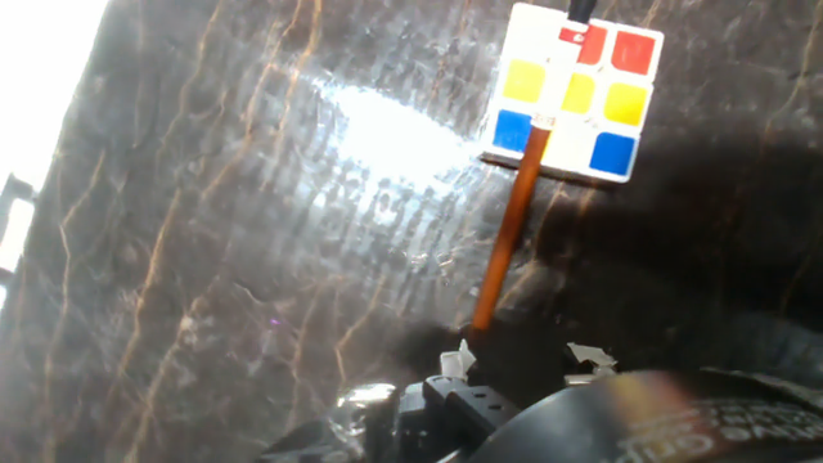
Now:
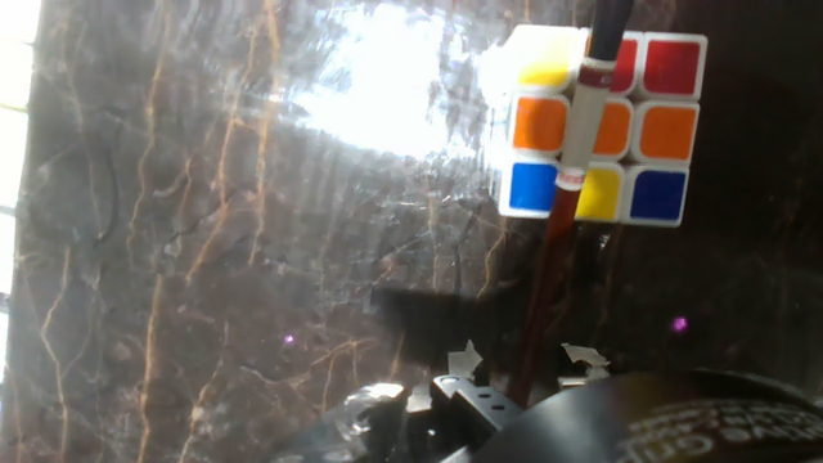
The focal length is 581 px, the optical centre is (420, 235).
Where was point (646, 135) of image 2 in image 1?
[607, 103]
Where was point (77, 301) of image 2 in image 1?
[101, 202]
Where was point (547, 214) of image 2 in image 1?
[521, 155]
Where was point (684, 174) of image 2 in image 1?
[635, 139]
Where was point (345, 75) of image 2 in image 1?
[371, 40]
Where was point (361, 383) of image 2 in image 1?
[339, 315]
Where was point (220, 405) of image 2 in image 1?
[208, 318]
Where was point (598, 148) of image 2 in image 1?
[567, 106]
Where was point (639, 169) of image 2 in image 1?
[600, 129]
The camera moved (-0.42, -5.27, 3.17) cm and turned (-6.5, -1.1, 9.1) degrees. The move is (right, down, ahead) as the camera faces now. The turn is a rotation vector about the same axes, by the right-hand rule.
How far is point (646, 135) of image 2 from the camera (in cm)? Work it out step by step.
Same point in image 1: (607, 103)
Lens distortion: small
Without the rotation = (607, 103) rotated by (6.5, 1.1, -9.1) degrees = (597, 0)
Parallax in y = 0 - 135 = -135 px
Pixels from centre = 0 - 235 = -235 px
Depth = (focal length * move down - pixels from centre * move ahead) / parallax = (581 * (-5.27) - (-235) * 3.17) / (-135) = (-3061.87 - (-744.95)) / (-135) = -2316.92 / (-135) = 17.2 cm
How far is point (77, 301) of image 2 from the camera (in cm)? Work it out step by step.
Same point in image 1: (101, 202)
Lens distortion: small
Without the rotation = (101, 202) rotated by (6.5, 1.1, -9.1) degrees = (106, 186)
Parallax in y = 186 - 301 = -115 px
Pixels from centre = 186 - 235 = -49 px
Depth = (focal length * move down - pixels from centre * move ahead) / parallax = (581 * (-5.27) - (-49) * 3.17) / (-115) = (-3061.87 - (-155.33)) / (-115) = -2906.54 / (-115) = 25.3 cm
